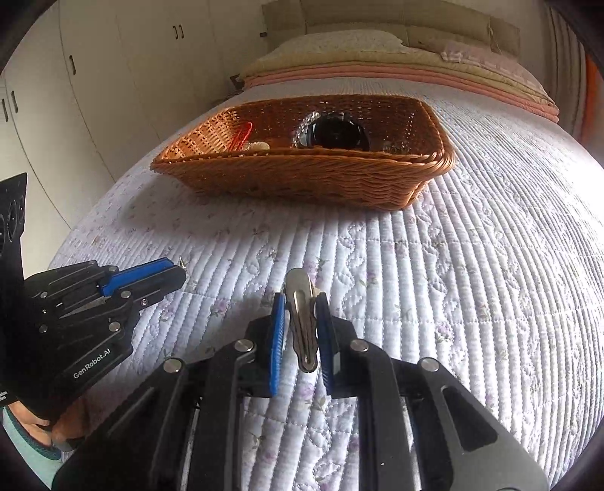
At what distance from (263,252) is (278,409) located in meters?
0.112

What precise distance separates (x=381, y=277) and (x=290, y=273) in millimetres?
60

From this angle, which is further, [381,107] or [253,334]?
[381,107]

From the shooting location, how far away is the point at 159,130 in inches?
43.83

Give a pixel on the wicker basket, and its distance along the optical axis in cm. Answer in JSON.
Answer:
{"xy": [302, 156], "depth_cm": 14.2}

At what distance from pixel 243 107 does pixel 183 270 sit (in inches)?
10.68

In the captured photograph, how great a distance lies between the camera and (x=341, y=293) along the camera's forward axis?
143 mm

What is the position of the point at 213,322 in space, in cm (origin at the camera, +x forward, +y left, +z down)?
(14.1, 5.8, 5.1)

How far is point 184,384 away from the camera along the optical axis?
0.061 metres

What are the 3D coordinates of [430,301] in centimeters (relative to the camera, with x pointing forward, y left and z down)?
(12.7, -8.2, 3.5)

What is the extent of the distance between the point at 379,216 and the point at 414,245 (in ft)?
0.132

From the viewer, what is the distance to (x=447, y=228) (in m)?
0.163

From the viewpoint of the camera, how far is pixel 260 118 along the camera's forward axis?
30.3cm

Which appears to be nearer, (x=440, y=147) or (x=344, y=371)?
(x=344, y=371)

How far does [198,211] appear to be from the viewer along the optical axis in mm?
229

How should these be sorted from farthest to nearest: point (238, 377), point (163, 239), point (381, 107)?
1. point (381, 107)
2. point (163, 239)
3. point (238, 377)

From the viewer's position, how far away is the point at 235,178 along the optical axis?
0.644ft

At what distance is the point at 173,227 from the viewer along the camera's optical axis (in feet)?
0.720

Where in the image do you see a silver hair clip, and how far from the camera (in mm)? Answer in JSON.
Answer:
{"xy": [302, 321], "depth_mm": 120}
